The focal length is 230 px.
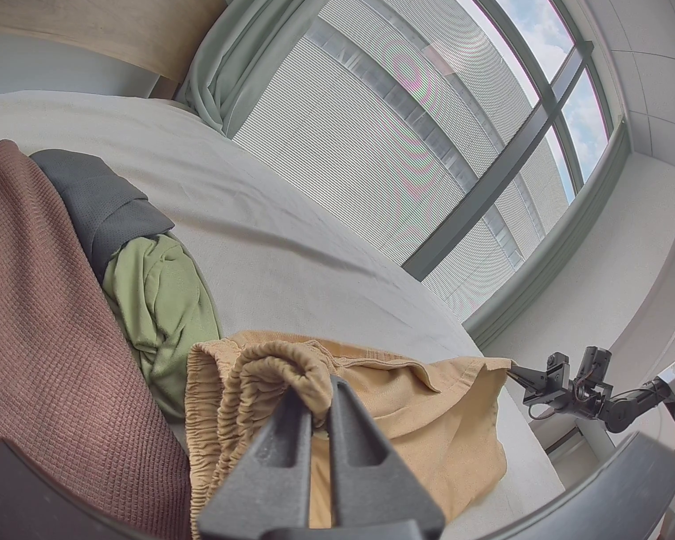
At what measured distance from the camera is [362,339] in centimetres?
35.2

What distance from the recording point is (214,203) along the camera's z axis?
0.326m

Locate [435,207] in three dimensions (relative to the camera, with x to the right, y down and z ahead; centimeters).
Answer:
(60.4, -37.2, 132.6)

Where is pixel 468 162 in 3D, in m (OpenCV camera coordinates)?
(0.800, -0.630, 1.199)

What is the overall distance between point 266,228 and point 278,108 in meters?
0.821

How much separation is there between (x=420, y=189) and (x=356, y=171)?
0.401m

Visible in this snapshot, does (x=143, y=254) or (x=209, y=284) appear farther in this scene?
(x=209, y=284)

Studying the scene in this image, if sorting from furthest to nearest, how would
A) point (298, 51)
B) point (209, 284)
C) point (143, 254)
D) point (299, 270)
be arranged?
point (298, 51), point (299, 270), point (209, 284), point (143, 254)

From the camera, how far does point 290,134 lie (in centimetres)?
94.8

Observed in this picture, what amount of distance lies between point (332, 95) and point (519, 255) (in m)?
1.731

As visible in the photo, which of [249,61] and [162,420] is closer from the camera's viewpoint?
[162,420]

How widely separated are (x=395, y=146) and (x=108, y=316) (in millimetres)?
1258

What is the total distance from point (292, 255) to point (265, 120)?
2.808ft

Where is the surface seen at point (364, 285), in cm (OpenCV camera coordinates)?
(6.7, 3.7, 56.1)

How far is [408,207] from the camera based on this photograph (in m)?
1.283

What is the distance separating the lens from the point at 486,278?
1.594 meters

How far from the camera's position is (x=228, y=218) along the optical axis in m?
0.324

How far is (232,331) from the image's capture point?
0.194m

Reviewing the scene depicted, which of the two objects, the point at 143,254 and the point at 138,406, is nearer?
the point at 138,406

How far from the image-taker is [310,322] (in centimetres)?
29.1

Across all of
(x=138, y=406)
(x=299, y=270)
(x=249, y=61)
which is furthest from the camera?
(x=249, y=61)

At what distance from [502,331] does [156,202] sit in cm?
233.3

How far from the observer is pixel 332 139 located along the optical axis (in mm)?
1003
